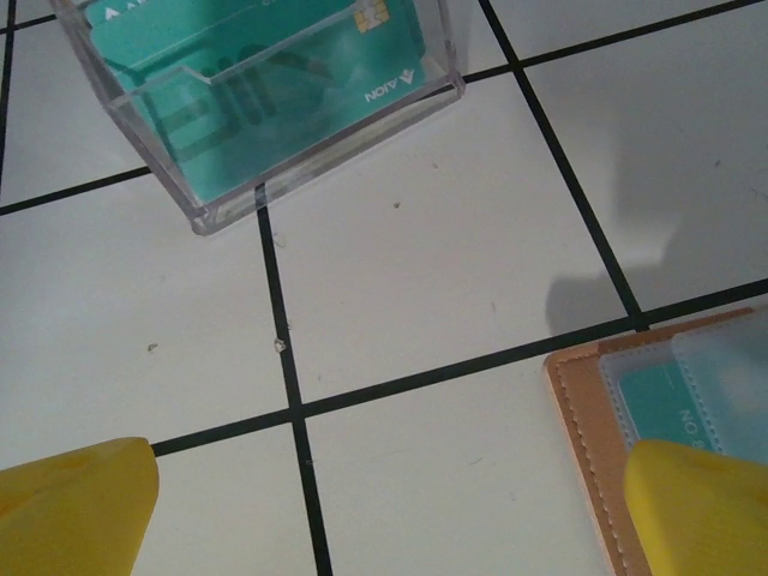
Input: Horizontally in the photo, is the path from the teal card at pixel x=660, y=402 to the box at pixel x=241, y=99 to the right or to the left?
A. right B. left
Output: B
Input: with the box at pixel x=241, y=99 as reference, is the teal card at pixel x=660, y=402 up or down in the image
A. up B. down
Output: B
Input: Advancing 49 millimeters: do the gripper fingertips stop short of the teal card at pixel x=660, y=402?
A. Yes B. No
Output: B
